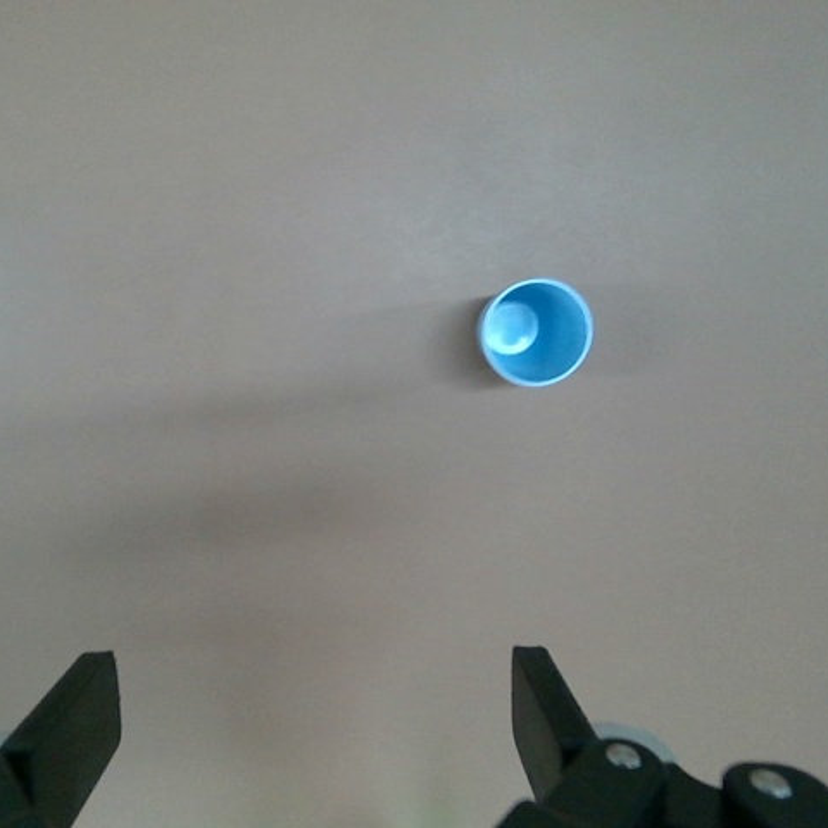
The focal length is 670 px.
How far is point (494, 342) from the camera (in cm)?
59.7
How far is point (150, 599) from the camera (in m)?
0.648
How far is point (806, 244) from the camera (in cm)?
57.1
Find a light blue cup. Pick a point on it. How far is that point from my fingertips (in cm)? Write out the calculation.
Where the fingertips would meet: pixel (315, 659), depth: about 16.4 cm
Light blue cup: pixel (537, 323), depth: about 59.3 cm
Forward = object depth - fingertip depth = 59.3 - 16.4 = 42.9 cm
Right of the fingertips: about 16.9 cm
Down from the fingertips: about -14.3 cm
Straight-line distance = sqrt(forward^2 + right^2 + down^2) = sqrt(42.9^2 + 16.9^2 + (-14.3)^2) = 48.3 cm
